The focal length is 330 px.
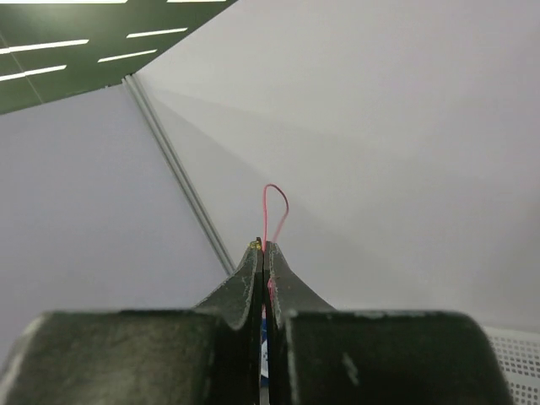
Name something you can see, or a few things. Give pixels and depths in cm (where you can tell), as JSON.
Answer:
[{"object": "red cable", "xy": [265, 213]}, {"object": "walls", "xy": [406, 126], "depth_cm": 64.3}]

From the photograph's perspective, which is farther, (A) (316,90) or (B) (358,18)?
(A) (316,90)

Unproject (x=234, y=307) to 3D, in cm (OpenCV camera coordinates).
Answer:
(-0.8, 2.5, 7.8)

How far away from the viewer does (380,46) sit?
23.56 inches

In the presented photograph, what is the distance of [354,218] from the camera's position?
802 millimetres

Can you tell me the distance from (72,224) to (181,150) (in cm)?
36.4

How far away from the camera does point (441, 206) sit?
0.682 m

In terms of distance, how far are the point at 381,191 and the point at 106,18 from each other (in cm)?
230.4

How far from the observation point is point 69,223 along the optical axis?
773 mm

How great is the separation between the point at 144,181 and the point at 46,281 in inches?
13.66

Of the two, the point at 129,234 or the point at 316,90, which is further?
the point at 129,234

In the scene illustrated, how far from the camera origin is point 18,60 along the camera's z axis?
1.886m

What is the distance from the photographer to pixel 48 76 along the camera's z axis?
200.4 cm

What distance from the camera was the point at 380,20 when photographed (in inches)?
22.79

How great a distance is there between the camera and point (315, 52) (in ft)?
2.170

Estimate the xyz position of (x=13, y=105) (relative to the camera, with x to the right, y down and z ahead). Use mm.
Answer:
(-1472, -562, 1880)

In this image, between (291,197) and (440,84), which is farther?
(291,197)

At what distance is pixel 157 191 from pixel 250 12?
1.779 ft
